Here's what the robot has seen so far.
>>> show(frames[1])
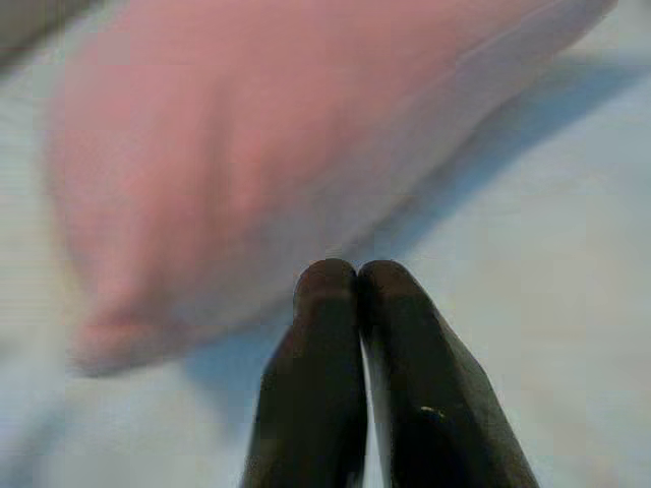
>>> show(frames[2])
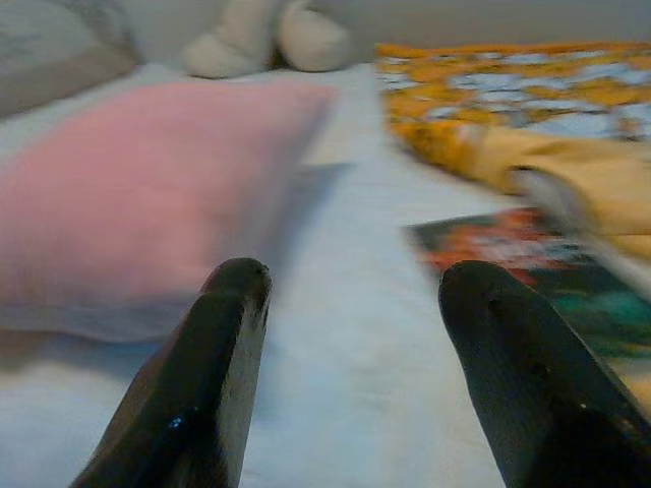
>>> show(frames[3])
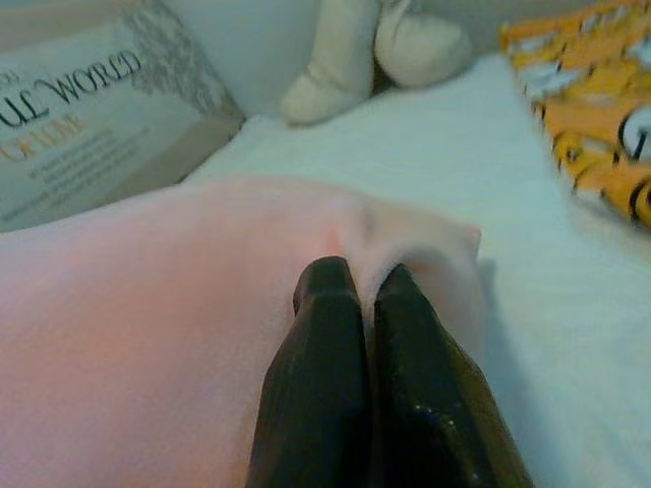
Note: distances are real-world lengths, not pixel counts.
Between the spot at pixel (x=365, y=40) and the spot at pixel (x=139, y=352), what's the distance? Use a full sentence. distance from the spot at pixel (x=365, y=40) to the spot at pixel (x=139, y=352) is roughly 99.2 centimetres
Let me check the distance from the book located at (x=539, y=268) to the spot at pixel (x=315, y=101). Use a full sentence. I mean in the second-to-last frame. The straight-line distance between the book located at (x=539, y=268) and the spot at pixel (x=315, y=101) is 28.6 centimetres.
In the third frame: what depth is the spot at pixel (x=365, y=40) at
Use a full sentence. The camera depth at the spot at pixel (x=365, y=40) is 94.3 centimetres.
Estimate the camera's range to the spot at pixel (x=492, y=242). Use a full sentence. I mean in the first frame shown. From where the picture was taken, the spot at pixel (x=492, y=242) is about 24.4 centimetres away.
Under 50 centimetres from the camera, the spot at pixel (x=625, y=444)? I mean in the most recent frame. Yes
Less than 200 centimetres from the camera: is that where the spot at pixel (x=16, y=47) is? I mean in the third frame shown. Yes
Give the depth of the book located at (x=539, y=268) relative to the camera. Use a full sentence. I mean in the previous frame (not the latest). Seen from the camera, the book located at (x=539, y=268) lies at a depth of 33.8 centimetres.
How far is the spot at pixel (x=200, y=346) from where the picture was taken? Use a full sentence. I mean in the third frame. The distance from the camera to the spot at pixel (x=200, y=346) is 9.0 centimetres.
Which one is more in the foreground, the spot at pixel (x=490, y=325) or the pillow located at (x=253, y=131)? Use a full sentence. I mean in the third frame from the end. Out of the spot at pixel (x=490, y=325) and the pillow located at (x=253, y=131), closest to the camera is the pillow located at (x=253, y=131).
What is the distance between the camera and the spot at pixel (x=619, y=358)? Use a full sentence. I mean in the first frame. Measured from the camera, the spot at pixel (x=619, y=358) is 19.2 centimetres away.
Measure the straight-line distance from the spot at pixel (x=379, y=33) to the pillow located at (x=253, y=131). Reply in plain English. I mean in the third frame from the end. Straight-line distance, the spot at pixel (x=379, y=33) to the pillow located at (x=253, y=131): 7.9 centimetres.
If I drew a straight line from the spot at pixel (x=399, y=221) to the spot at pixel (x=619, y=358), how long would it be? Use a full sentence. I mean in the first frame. The actual distance between the spot at pixel (x=399, y=221) and the spot at pixel (x=619, y=358) is close to 13.4 centimetres.
